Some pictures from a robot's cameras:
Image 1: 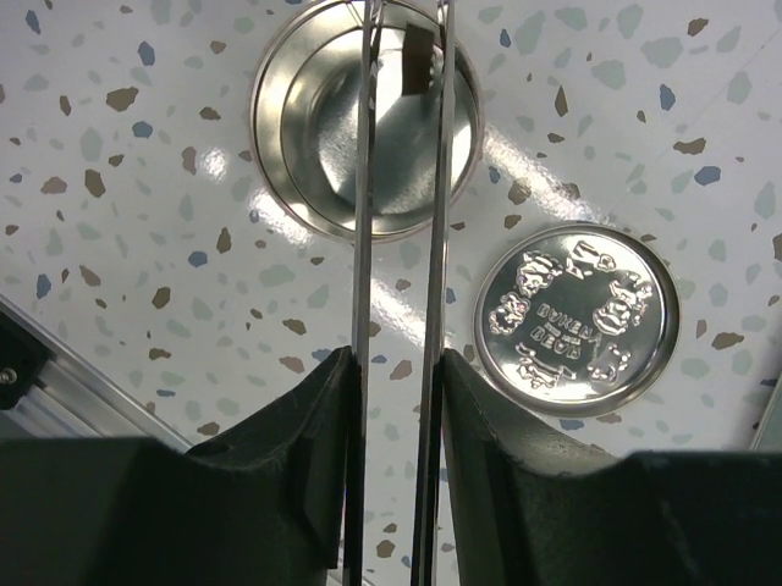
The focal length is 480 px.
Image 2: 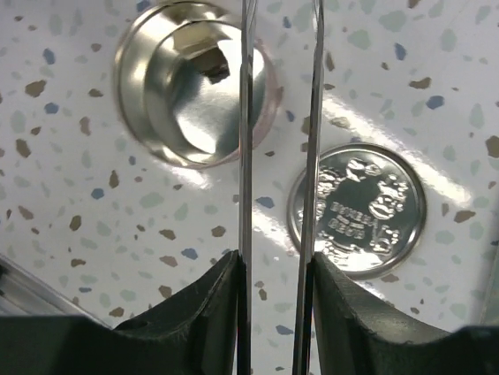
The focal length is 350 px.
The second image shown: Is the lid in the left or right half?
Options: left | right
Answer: right
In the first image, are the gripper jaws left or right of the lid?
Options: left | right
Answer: left
